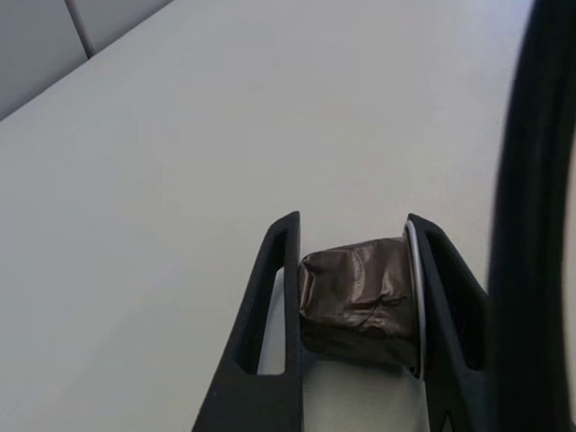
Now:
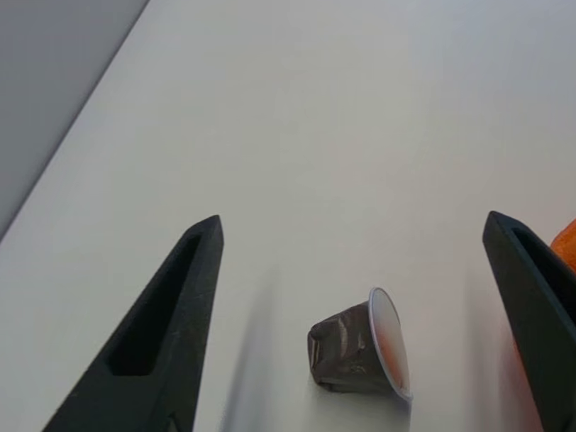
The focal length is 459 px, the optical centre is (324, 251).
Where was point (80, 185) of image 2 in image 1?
out of view
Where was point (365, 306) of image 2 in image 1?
moved
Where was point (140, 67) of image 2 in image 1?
out of view
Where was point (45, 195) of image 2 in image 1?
out of view
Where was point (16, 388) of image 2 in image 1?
[179, 57]
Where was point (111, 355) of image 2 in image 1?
on the gripper
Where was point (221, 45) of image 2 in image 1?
out of view
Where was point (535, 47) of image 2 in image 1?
out of view
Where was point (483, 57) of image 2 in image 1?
out of view
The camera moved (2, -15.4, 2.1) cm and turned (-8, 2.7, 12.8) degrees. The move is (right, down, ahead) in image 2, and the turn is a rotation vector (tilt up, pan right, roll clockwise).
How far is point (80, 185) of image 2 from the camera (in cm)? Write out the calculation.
Match in image 1: out of view, so can't triangulate
Depth by eye ≈ 22.1 cm
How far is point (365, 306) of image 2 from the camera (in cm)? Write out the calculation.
Match in image 1: it moved, so can't triangulate
Depth by eye ≈ 14.7 cm
